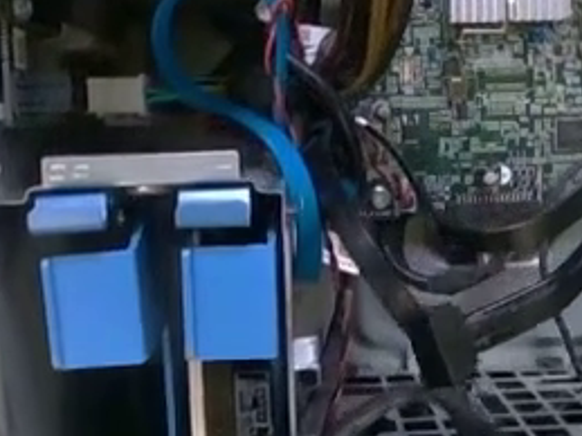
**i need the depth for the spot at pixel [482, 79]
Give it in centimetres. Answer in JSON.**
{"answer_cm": 32.8}

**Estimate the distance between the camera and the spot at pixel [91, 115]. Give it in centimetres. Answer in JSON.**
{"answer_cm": 24.7}

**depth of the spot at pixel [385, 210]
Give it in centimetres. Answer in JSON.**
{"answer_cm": 33.4}

